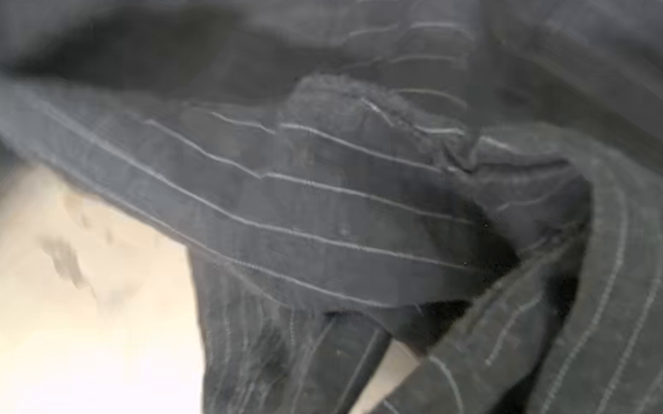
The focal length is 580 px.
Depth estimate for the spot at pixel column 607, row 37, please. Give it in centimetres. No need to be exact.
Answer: 25 centimetres.
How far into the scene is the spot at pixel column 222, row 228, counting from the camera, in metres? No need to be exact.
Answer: 0.19 metres.
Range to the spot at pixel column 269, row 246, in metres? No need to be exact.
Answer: 0.19 metres.
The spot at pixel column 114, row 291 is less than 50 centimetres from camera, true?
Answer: Yes.
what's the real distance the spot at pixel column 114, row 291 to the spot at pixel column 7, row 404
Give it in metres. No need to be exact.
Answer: 0.09 metres.
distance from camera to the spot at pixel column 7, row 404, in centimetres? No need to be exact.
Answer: 31 centimetres.
